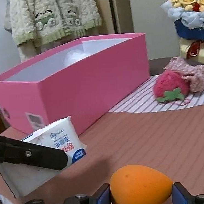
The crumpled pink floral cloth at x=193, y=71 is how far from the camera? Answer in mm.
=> About 320 mm.
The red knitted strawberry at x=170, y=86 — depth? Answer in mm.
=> About 339 mm.
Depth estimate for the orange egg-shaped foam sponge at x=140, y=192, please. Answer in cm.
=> About 11.8 cm.
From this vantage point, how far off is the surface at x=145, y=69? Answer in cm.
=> About 45.5 cm.
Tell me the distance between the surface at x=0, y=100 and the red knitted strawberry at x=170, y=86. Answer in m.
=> About 0.325 m.
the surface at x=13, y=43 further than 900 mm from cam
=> Yes.
